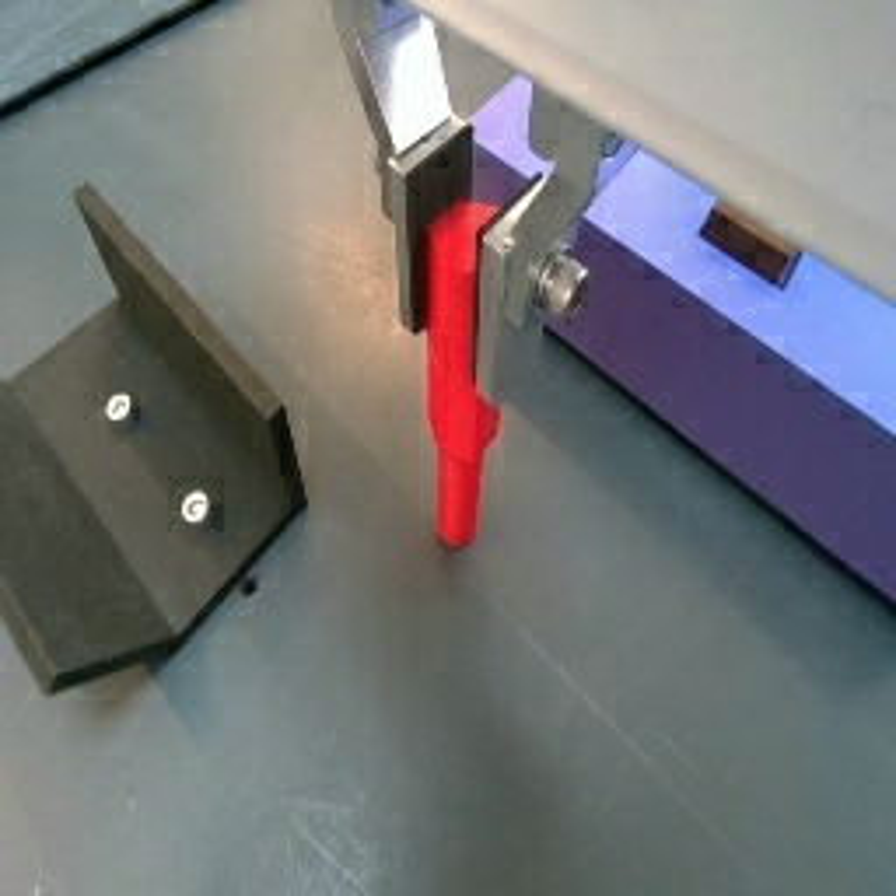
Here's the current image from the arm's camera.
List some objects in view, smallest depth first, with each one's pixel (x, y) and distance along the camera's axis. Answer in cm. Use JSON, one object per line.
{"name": "silver screw", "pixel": [561, 285], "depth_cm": 11.4}
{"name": "purple box", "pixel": [789, 390], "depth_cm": 18.4}
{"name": "brown rectangular block", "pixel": [768, 253], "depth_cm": 19.0}
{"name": "silver screw", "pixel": [197, 509], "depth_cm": 19.4}
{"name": "black angled bracket", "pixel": [145, 467], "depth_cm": 20.7}
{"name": "silver screw", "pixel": [120, 411], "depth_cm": 21.1}

